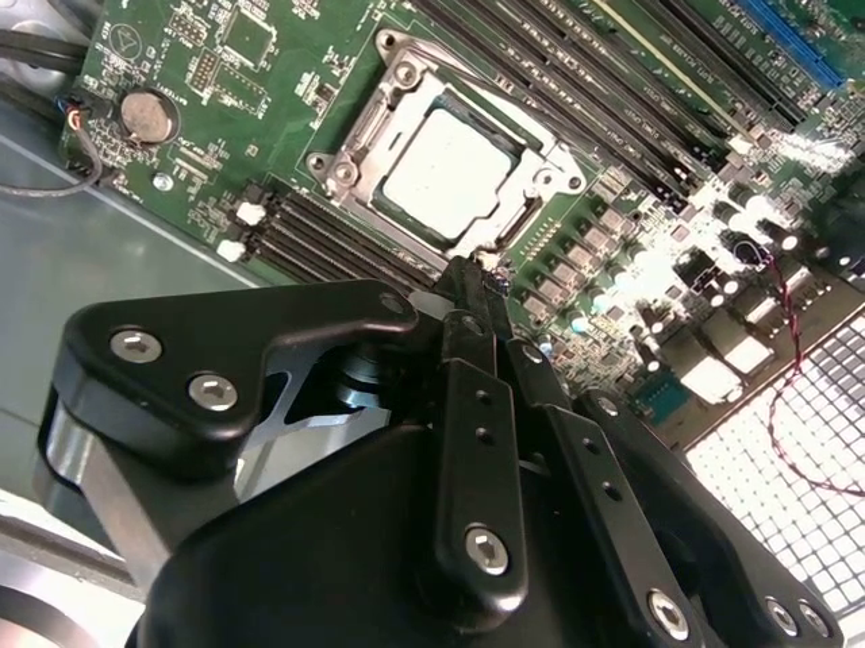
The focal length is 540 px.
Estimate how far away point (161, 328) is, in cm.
7.7
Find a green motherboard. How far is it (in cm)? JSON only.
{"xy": [677, 104], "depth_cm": 20.6}
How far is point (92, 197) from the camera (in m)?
0.23
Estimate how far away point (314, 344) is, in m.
0.09
